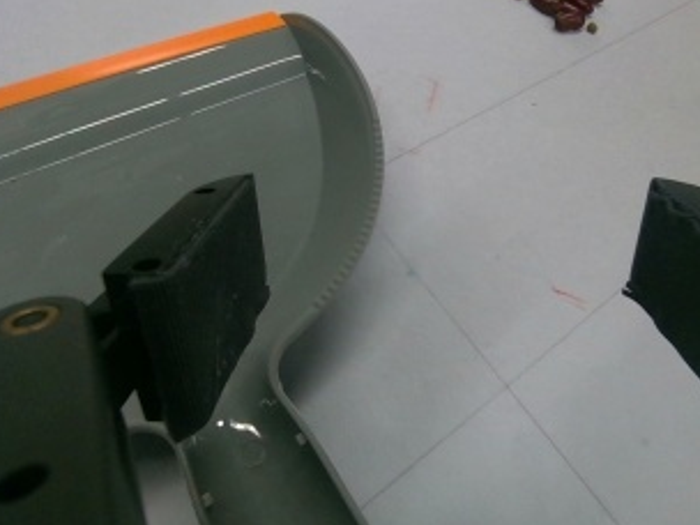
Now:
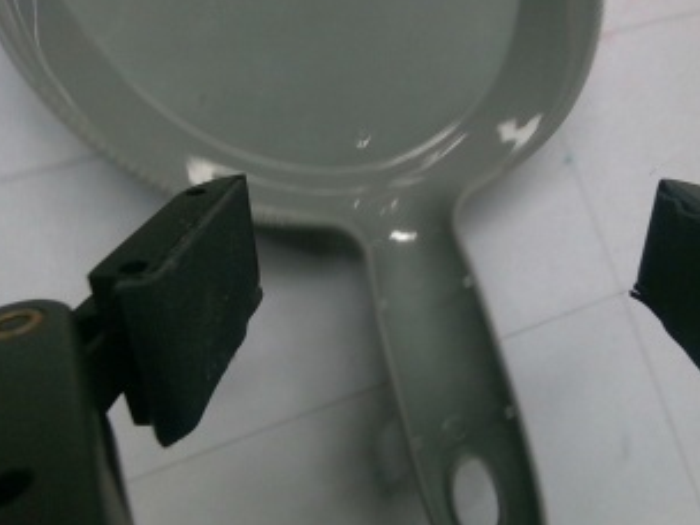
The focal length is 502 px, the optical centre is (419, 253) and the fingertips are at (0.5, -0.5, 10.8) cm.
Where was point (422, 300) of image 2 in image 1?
[270, 473]
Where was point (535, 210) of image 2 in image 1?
[390, 332]
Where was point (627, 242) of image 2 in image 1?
[495, 334]
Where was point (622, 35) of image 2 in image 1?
[429, 145]
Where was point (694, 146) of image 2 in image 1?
[527, 221]
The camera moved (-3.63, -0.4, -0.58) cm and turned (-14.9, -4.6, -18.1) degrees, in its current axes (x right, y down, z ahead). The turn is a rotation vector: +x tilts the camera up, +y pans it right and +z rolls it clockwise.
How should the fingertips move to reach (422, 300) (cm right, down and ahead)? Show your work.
Same point in image 1: (270, 473)
Lens distortion: small
Corrected for the turn = (270, 473) rotated by (14.9, 4.6, 18.1) degrees = (284, 284)
Disparity in x = 284 - 422 = -138 px
Pixels from centre = 284 - 419 = -135 px
Depth = (focal length * move right - pixels from centre * move ahead) / disparity = (502 * (-3.63) - (-135) * (-0.58)) / (-138) = (-1822.26 - 78.3) / (-138) = -1900.56 / (-138) = 13.8 cm
Right of the camera = (x - centre x) * depth / focal length = (422 - 419) * 13.8 / 502 = 0.1 cm
Down from the camera = (y - centre y) * depth / focal length = (300 - 253) * 13.8 / 502 = 1.3 cm
From the fingertips = (right, down, depth) - fingertips = (0.1, 1.3, 13.8) - (0.5, -0.5, 10.8) = (-0.4, 1.8, 3.0) cm
Would closing now pinch that exact spot? no
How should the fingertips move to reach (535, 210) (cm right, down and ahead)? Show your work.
Same point in image 1: (390, 332)
Lens distortion: small
Corrected for the turn = (390, 332) rotated by (14.9, 4.6, 18.1) degrees = (427, 196)
Disparity in x = 427 - 535 = -108 px
Pixels from centre = 427 - 419 = 8 px
Depth = (focal length * move right - pixels from centre * move ahead) / disparity = (502 * (-3.63) - 8 * (-0.58)) / (-108) = (-1822.26 - (-4.64)) / (-108) = -1817.62 / (-108) = 16.8 cm
Right of the camera = (x - centre x) * depth / focal length = (535 - 419) * 16.8 / 502 = 3.9 cm
Down from the camera = (y - centre y) * depth / focal length = (210 - 253) * 16.8 / 502 = -1.4 cm
From the fingertips = (right, down, depth) - fingertips = (3.9, -1.4, 16.8) - (0.5, -0.5, 10.8) = (3.4, -0.9, 6.0) cm
Would closing now pinch that exact spot? no
